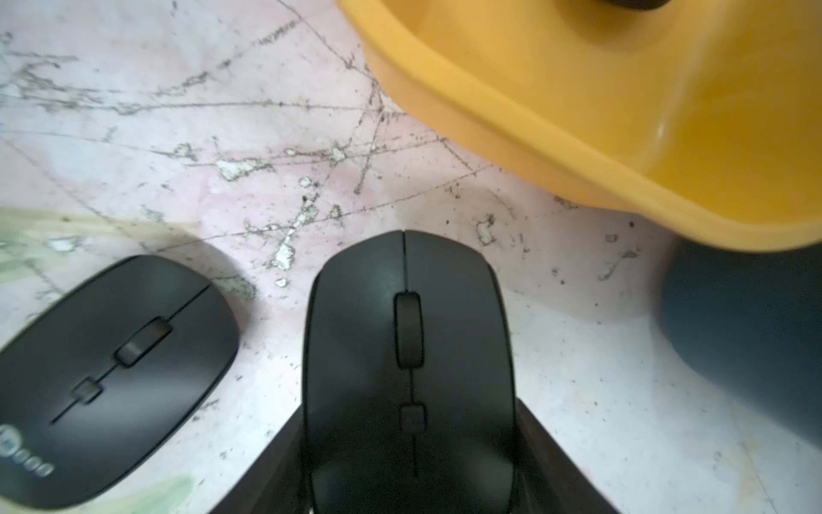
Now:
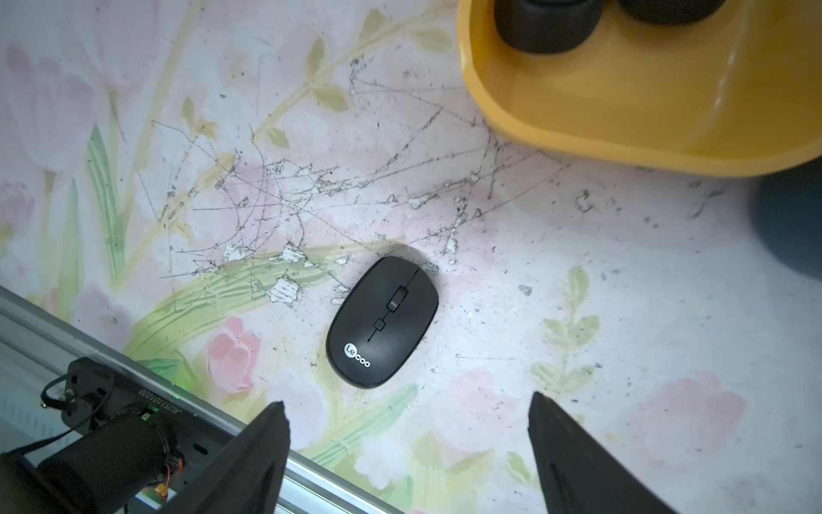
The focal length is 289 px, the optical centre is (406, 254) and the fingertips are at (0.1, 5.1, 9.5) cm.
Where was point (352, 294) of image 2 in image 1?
[48, 315]
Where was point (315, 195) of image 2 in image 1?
[13, 101]
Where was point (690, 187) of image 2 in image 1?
[607, 240]
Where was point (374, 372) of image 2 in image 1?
[67, 481]
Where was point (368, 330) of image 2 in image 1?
[57, 402]
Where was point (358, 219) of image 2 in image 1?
[109, 173]
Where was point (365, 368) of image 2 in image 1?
[39, 477]
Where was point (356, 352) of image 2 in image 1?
[20, 444]
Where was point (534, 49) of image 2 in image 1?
out of view
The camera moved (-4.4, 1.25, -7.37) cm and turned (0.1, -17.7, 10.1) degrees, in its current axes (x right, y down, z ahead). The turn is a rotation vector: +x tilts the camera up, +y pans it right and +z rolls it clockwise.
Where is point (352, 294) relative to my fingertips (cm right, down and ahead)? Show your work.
In image 1: (48, 315)
Lens distortion: small
Without the rotation = (48, 315) rotated by (-0.1, 17.7, -10.1) degrees = (226, 341)
Disparity in x = 226 − 352 = -126 px
Pixels from centre = 226 − 406 = -180 px
Depth = (focal length × move right − pixels from centre × move ahead) ÷ disparity = (289 × (-4.4) − (-180) × (-7.37)) ÷ (-126) = (-1271.6 − 1326.6) ÷ (-126) = -2598.2 ÷ (-126) = 20.6 cm
Right of the camera ≈ -3.9 cm
Down from the camera ≈ 2.7 cm
Offset = (right, down, depth) − fingertips = (-3.9, 2.7, 20.6) − (0.1, 5.1, 9.5) = (-4.0, -2.4, 11.1) cm
Between the fingers? no
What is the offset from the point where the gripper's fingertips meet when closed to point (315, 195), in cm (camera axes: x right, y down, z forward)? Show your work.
In image 1: (13, 101)
Lens distortion: small
Without the rotation = (13, 101) rotated by (-0.1, 17.7, -10.1) degrees = (183, 189)
Disparity in x = 183 − 315 = -132 px
Pixels from centre = 183 − 406 = -223 px
Depth = (focal length × move right − pixels from centre × move ahead) ÷ disparity = (289 × (-4.4) − (-223) × (-7.37)) ÷ (-132) = (-1271.6 − 1643.51) ÷ (-132) = -2915.11 ÷ (-132) = 22.1 cm
Right of the camera ≈ -6.9 cm
Down from the camera ≈ -4.2 cm
Offset = (right, down, depth) − fingertips = (-6.9, -4.2, 22.1) − (0.1, 5.1, 9.5) = (-7.0, -9.3, 12.6) cm
Between the fingers? no
